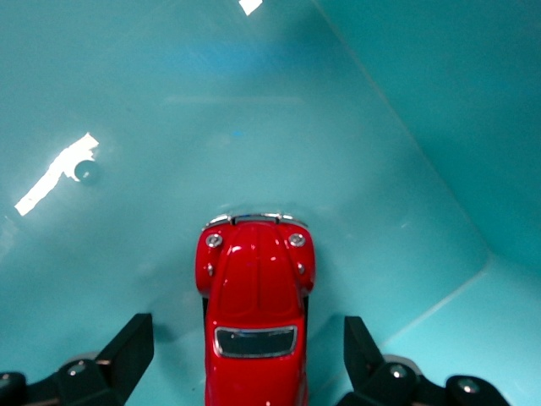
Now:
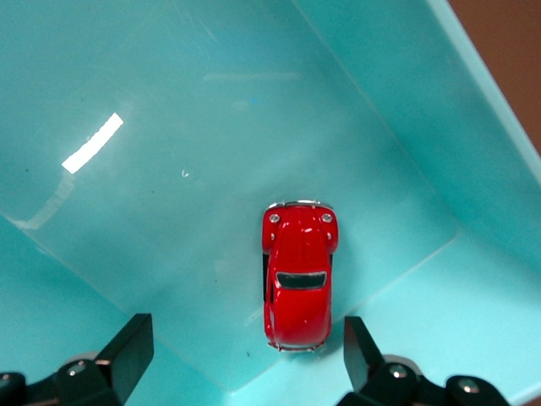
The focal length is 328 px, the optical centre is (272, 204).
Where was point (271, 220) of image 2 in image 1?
[209, 243]
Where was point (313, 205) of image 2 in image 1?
[275, 221]
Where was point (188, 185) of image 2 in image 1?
[86, 190]
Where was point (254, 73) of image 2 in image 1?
[182, 14]
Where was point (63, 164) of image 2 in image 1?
out of view
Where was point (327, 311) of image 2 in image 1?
[299, 393]
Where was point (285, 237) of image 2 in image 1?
[230, 270]
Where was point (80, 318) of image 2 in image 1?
out of view
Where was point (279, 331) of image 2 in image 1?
out of view
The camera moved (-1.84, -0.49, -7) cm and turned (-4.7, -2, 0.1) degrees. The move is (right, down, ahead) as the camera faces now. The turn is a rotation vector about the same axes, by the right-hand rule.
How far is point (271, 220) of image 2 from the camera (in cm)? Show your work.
Match in image 1: (209, 243)
Lens distortion: small
Without the rotation = (209, 243) rotated by (4.7, 2, -0.1) degrees = (221, 216)
Disparity in x = 221 − 271 = -50 px
Pixels from centre = 221 − 272 = -51 px
Depth = (focal length × move right − pixels from centre × move ahead) ÷ disparity = (328 × (-1.84) − (-51) × (-7)) ÷ (-50) = (-603.52 − 357) ÷ (-50) = -960.52 ÷ (-50) = 19.2 cm
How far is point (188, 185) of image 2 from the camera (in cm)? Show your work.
Match in image 1: (86, 190)
Lens distortion: small
Without the rotation = (86, 190) rotated by (4.7, 2, -0.1) degrees = (100, 164)
Disparity in x = 100 − 188 = -88 px
Pixels from centre = 100 − 272 = -172 px
Depth = (focal length × move right − pixels from centre × move ahead) ÷ disparity = (328 × (-1.84) − (-172) × (-7)) ÷ (-88) = (-603.52 − 1204) ÷ (-88) = -1807.52 ÷ (-88) = 20.5 cm
